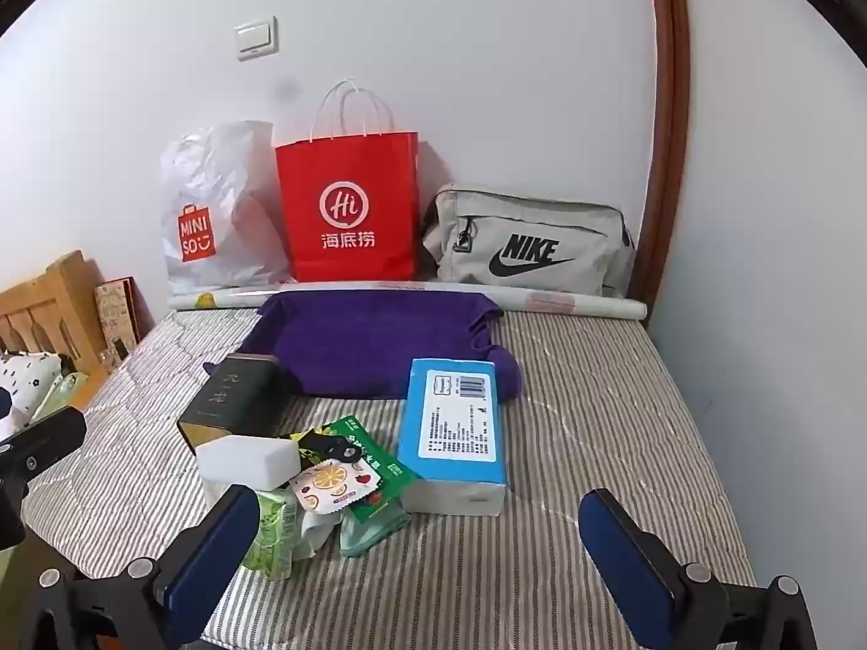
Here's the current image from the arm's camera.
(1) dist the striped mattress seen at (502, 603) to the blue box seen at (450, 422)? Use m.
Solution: 0.165m.
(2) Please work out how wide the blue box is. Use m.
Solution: 0.087m.
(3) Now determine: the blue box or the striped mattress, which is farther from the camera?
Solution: The blue box.
